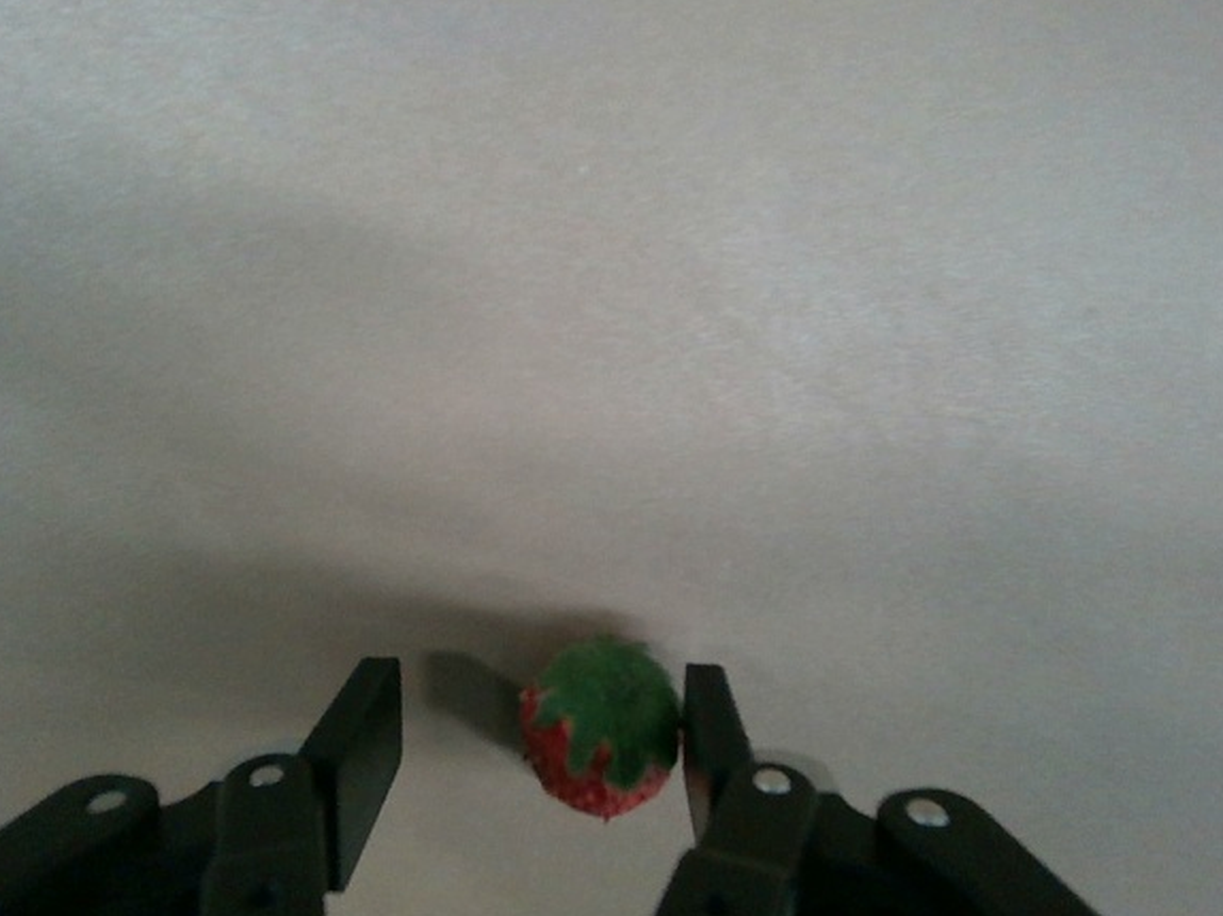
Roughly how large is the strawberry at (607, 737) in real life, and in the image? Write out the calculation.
Real span ≈ 3.0 cm
Edges: (563, 650), (641, 804)
Apparent span = √((641 − 563)² + (804 − 650)²) = 173 px
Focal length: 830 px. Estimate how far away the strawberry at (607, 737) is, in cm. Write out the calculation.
Distance = focal length × real span ÷ apparent span = 830 × 3.0 ÷ 173 = 14.4 cm
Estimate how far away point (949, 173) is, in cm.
15.8
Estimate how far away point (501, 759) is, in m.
0.17
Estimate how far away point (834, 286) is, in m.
0.16
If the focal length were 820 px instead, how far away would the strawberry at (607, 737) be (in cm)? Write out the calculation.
Distance = focal length × real span ÷ apparent span = 820 × 3.0 ÷ 173 = 14.2 cm
